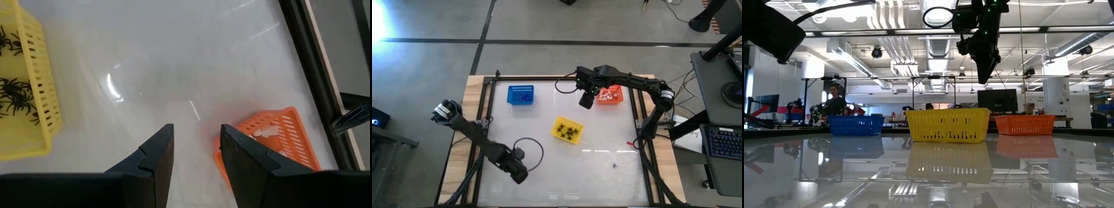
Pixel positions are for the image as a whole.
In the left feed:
Query: Is it a move to the right to line the TCP up with the black spiders at (16, 101)?
Result: no
Query: After a 2 inches push forward along its pointing axis, is the end effector still shy of the black spiders at (16, 101)?
Result: yes
